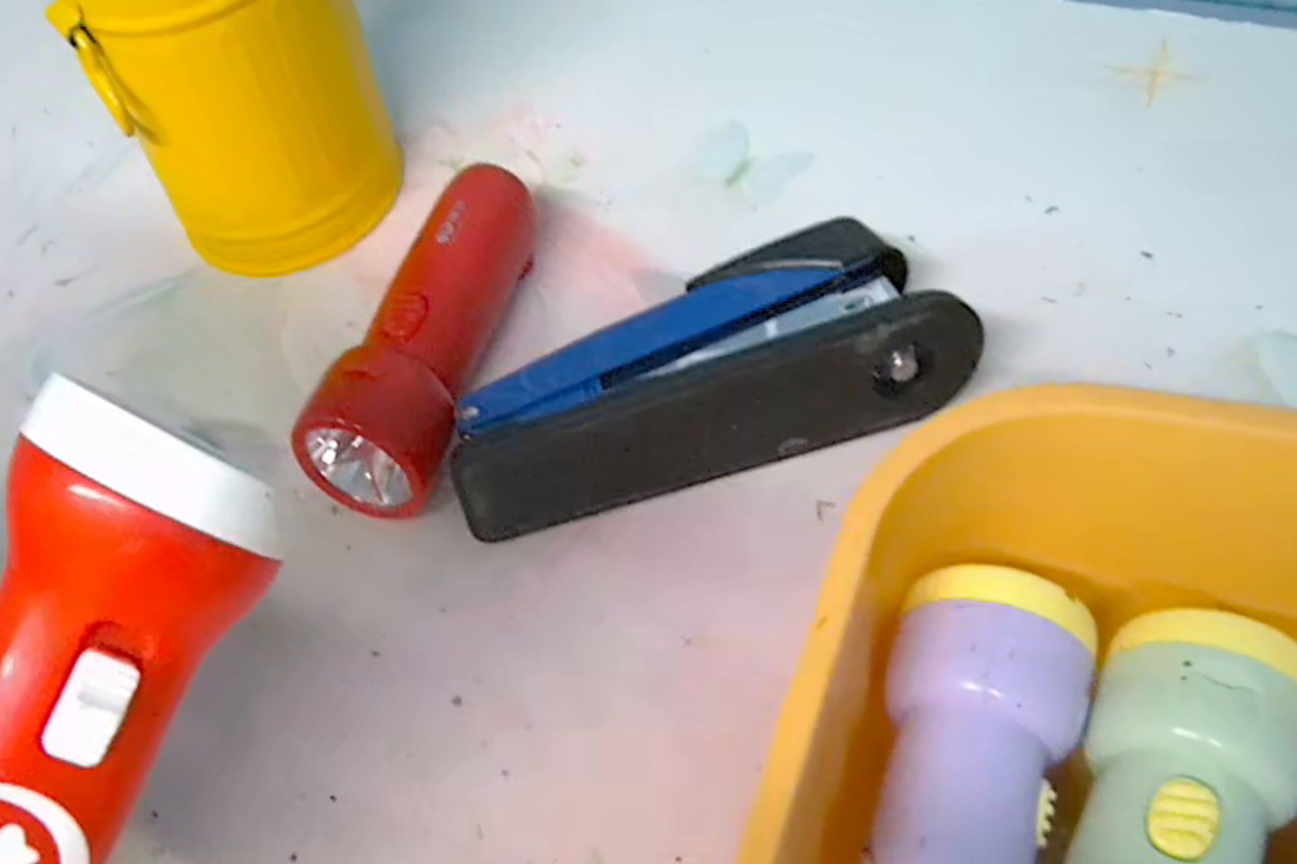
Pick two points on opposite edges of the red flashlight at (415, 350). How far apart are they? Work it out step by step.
Actual size ≈ 12.5 cm
Edge pixels: (341, 500), (505, 171)
Size in the image = √((505 - 341)² + (500 - 171)²) = 368 px
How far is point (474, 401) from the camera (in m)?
0.36
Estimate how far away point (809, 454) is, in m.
0.36
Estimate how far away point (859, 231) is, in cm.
36.8
